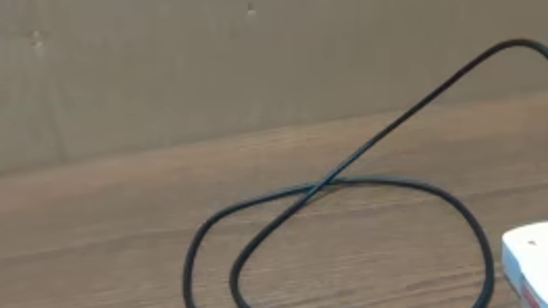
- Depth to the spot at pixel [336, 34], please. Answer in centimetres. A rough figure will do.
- Depth: 61 cm.
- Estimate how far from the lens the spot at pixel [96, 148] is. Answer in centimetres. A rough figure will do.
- 64 cm from the camera.
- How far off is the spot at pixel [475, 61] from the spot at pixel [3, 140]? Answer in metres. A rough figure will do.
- My estimate is 0.44 m.
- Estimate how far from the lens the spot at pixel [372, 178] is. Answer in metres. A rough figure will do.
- It's about 0.52 m away.
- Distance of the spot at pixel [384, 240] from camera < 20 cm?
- No
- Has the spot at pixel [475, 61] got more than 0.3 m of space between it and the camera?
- Yes
